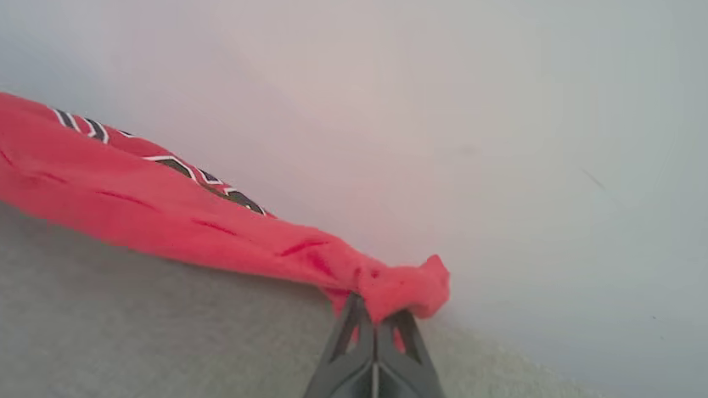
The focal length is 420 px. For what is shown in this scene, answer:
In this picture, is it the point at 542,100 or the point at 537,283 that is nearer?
the point at 542,100

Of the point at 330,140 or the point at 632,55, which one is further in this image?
the point at 330,140

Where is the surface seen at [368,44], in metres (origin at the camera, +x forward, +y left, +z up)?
(0.252, -0.009, 0.090)

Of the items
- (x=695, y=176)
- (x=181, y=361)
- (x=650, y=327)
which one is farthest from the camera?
(x=650, y=327)

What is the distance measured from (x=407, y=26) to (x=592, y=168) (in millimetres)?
134

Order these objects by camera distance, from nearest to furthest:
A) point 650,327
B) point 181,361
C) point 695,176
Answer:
1. point 181,361
2. point 695,176
3. point 650,327

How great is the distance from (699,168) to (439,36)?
0.156 m

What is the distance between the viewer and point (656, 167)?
0.736 feet

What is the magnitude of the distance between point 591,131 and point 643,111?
2.6 cm

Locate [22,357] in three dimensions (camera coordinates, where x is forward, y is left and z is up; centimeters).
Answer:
(16.2, 13.0, -6.2)

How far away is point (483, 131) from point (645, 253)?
0.431 ft

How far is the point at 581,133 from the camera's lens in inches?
9.07

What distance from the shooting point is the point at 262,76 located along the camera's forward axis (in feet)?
0.992

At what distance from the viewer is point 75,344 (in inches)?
6.68

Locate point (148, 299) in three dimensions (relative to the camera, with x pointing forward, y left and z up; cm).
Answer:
(19.3, 9.4, -4.6)

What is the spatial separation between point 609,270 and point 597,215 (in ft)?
0.158

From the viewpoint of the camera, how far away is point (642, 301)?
0.914 feet

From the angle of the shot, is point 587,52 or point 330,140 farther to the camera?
point 330,140

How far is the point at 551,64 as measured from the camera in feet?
0.710

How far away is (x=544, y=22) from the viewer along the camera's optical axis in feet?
0.676

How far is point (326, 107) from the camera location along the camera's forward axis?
294 millimetres

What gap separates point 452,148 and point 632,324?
0.187m

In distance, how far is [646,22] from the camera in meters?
0.188
